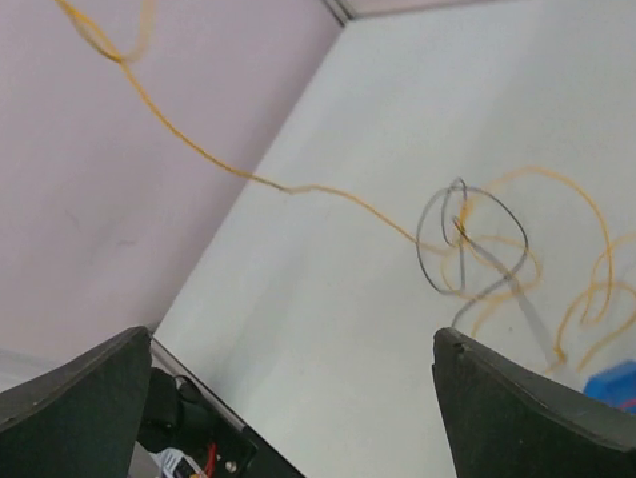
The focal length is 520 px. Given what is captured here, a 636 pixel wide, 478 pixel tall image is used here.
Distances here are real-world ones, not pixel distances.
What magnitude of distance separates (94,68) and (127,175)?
0.171 meters

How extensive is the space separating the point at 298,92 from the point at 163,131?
28.7cm

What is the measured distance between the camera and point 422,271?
62.6 cm

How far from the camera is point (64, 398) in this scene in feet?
0.284

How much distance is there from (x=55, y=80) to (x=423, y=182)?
556mm

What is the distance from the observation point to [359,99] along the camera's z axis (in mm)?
877

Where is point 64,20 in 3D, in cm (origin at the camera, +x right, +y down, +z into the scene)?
(-36.9, -31.7, 75.8)

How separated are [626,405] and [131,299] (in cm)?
78.2

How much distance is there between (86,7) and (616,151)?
2.397ft

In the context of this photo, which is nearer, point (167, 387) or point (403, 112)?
point (167, 387)

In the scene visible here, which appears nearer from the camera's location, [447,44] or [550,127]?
[550,127]

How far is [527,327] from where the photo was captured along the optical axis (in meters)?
0.513

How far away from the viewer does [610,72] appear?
0.603m

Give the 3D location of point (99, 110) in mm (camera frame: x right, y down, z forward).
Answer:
(-344, -202, 815)

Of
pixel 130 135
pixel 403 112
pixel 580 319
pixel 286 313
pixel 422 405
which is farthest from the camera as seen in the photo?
pixel 130 135

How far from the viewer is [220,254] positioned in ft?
2.984

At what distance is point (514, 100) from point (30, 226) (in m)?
0.718

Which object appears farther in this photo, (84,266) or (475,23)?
(84,266)

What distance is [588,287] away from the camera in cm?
49.6

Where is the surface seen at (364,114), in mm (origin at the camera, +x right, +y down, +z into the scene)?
(73, -197, 848)

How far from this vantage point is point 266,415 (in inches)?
26.01

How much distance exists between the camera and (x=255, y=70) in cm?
96.9

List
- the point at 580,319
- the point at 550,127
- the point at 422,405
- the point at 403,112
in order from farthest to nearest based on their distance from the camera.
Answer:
the point at 403,112, the point at 550,127, the point at 422,405, the point at 580,319
